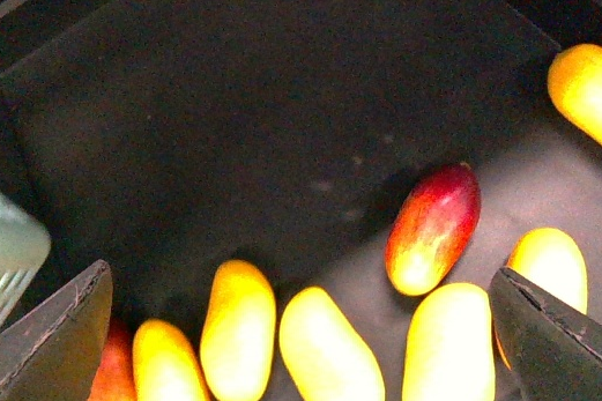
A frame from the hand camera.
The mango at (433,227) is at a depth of 365 mm.
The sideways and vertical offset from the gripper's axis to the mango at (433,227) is 127 mm to the right and 147 mm down.
